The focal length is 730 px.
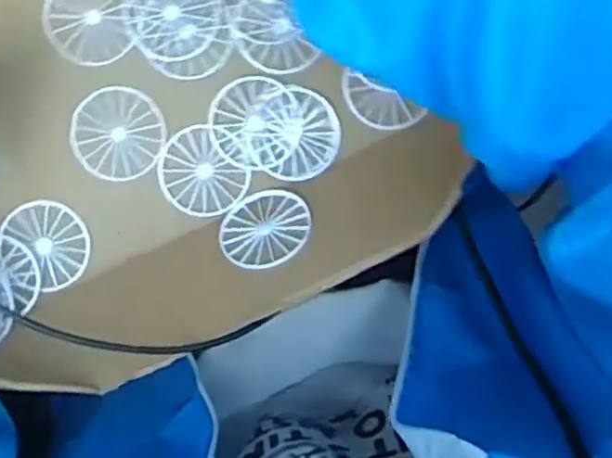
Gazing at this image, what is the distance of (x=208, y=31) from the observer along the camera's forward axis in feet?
1.296

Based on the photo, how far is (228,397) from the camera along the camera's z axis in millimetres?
479

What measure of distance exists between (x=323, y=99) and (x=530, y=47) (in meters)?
0.151

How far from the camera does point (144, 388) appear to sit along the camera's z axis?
0.452m

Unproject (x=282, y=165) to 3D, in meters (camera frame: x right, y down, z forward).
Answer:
(-0.013, -0.035, 0.404)

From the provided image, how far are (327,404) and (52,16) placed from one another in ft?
0.915

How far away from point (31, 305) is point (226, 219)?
12.0 centimetres

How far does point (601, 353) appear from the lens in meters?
0.283

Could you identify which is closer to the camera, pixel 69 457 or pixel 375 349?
pixel 69 457

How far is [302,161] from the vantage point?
1.333 ft

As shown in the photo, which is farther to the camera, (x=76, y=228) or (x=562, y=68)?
(x=76, y=228)

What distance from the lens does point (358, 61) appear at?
0.306 meters

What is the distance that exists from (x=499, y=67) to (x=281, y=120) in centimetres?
15.1

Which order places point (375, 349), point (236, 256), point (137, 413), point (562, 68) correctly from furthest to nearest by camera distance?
point (375, 349) → point (137, 413) → point (236, 256) → point (562, 68)

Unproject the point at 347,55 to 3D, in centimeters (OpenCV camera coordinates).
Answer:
(1.7, -7.3, 30.6)

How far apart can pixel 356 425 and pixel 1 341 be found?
0.205 meters

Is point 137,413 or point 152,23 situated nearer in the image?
point 152,23

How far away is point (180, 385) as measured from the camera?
463 millimetres

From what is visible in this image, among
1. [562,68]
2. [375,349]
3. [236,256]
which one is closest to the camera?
[562,68]

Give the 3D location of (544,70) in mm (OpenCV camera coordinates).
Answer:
(88, -58, 273)

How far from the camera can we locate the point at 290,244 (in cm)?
38.3

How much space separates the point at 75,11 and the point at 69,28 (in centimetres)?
1.0

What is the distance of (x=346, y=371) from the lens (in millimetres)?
487
